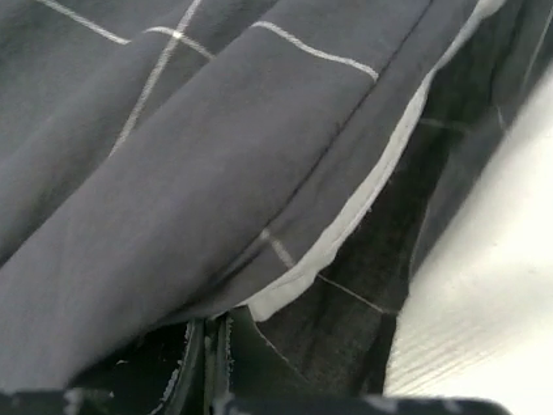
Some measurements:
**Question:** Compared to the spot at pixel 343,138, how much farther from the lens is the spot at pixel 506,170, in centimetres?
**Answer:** The camera's distance to the spot at pixel 506,170 is greater than its distance to the spot at pixel 343,138 by 18.6 cm.

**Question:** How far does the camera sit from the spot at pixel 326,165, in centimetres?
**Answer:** From the viewpoint of this photo, the spot at pixel 326,165 is 12.2 cm away.

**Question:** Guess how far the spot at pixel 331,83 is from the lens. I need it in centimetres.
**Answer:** The camera sees the spot at pixel 331,83 at a depth of 12.5 cm.

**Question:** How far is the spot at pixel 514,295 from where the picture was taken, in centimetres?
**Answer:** The photo places the spot at pixel 514,295 at a depth of 30.0 cm.

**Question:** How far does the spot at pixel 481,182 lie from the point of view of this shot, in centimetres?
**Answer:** From the viewpoint of this photo, the spot at pixel 481,182 is 31.0 cm away.

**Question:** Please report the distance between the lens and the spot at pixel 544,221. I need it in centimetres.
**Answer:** The depth of the spot at pixel 544,221 is 30.3 cm.

